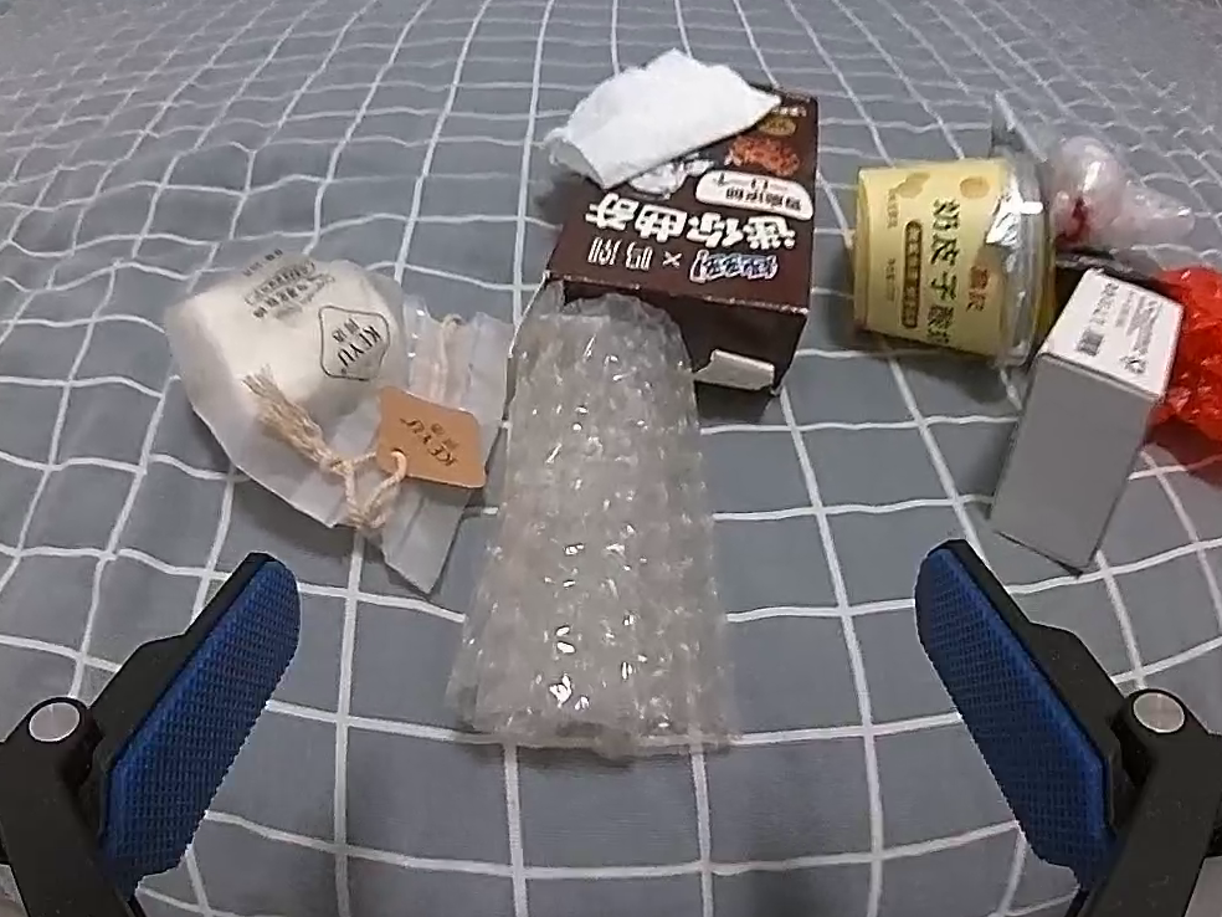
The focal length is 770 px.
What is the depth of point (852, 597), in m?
0.212
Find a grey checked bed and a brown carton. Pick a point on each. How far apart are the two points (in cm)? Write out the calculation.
Grey checked bed: pixel (114, 109), depth: about 43.3 cm
Brown carton: pixel (699, 257), depth: about 26.1 cm
Gap in the image plane: about 39.7 cm
Depth gap = 43.3 - 26.1 = 17.2 cm
Distance = sqrt(gap in the image plane^2 + depth gap^2) = sqrt(39.7^2 + 17.2^2) = 43.3 cm
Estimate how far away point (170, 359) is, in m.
0.267
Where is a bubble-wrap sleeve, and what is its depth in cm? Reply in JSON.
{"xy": [599, 531], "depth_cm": 20.5}
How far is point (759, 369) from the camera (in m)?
0.259
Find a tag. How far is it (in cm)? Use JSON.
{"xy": [432, 442], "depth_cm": 23.2}
